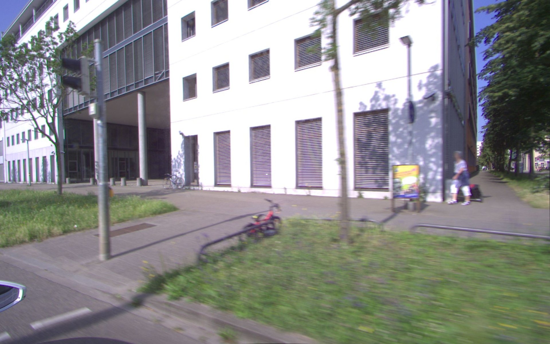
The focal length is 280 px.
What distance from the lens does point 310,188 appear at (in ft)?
40.6

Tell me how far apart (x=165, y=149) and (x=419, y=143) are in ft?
124

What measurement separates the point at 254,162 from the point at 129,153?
1146 inches

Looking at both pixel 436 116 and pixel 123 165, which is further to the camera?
pixel 123 165

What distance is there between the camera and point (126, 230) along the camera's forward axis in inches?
275

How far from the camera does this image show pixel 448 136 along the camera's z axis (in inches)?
401

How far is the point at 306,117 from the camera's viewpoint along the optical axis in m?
12.2

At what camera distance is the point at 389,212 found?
8.18m

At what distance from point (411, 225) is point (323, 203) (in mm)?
4129

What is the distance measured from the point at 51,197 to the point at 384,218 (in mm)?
13283

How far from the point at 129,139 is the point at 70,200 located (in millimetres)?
28144

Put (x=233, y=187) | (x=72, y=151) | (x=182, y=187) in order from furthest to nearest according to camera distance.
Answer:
(x=72, y=151) > (x=182, y=187) > (x=233, y=187)

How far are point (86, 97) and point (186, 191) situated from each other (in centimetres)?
1152

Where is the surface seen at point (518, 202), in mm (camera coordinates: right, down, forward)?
(8194, 807, 9493)

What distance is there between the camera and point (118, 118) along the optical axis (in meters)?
33.1

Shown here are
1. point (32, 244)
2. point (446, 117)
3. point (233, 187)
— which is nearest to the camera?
point (32, 244)

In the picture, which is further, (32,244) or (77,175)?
(77,175)

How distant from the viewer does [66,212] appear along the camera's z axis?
795 cm

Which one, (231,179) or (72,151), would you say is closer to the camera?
(231,179)

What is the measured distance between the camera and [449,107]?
10.2 m

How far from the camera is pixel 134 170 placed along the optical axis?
3832 cm

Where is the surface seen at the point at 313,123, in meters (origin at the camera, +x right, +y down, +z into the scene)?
(1.67, -2.28, 12.37)

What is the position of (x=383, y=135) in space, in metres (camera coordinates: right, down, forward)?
(4.05, -1.49, 10.52)
